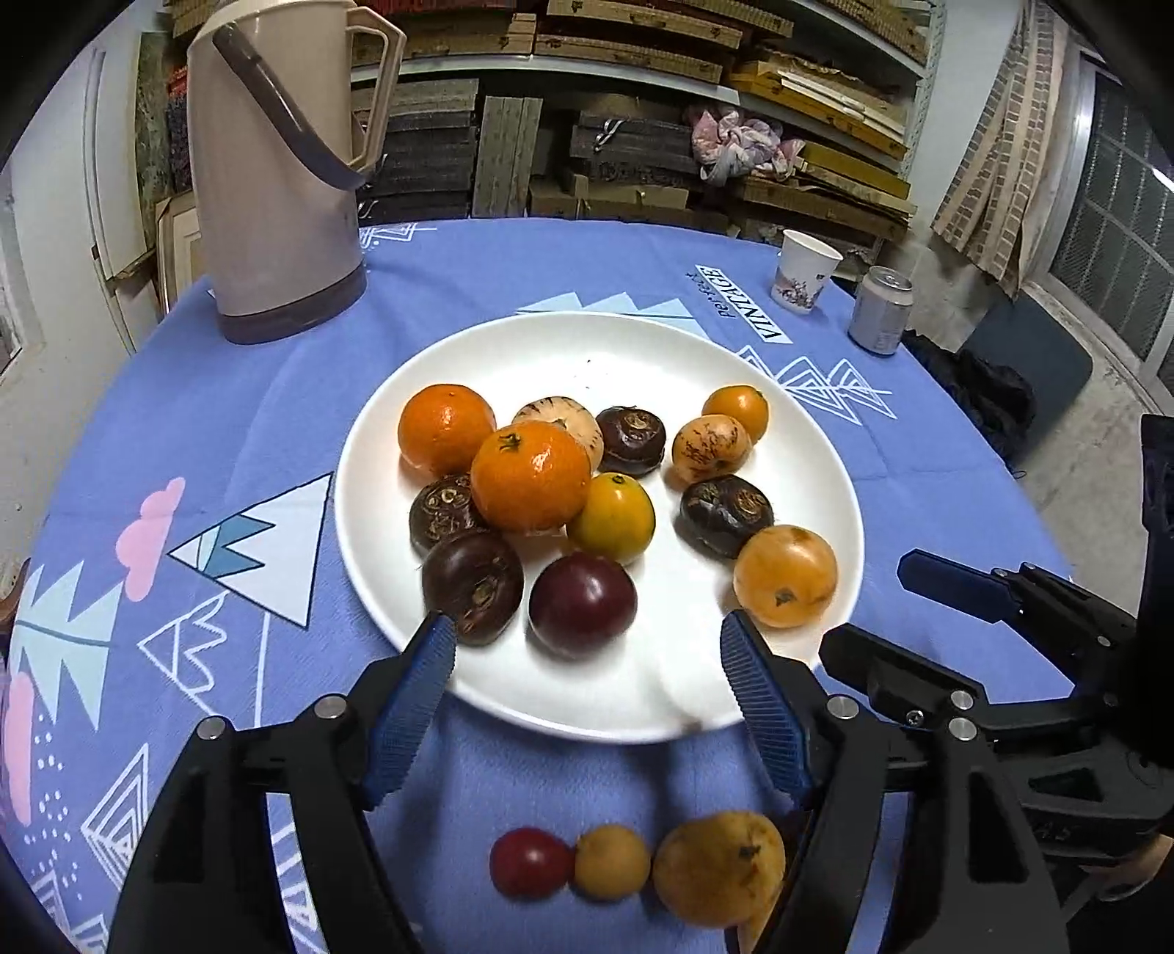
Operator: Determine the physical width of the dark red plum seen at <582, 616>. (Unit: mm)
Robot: around 41 millimeters
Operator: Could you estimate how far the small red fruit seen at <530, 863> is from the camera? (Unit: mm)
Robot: around 107 millimeters
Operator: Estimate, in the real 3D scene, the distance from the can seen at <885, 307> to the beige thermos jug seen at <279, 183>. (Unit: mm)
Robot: around 570 millimeters
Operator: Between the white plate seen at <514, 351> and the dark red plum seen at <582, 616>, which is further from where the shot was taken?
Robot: the white plate
